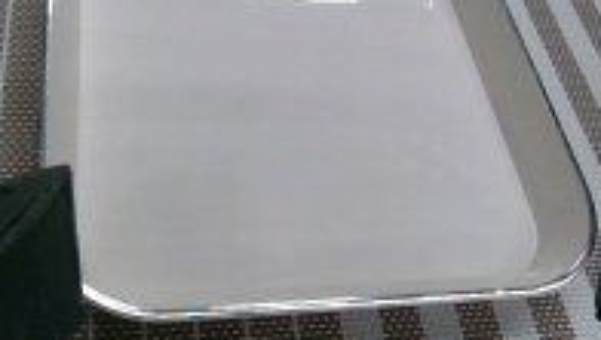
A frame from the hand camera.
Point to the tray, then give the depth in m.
x=292, y=96, 0.213 m
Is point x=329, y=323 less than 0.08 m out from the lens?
no
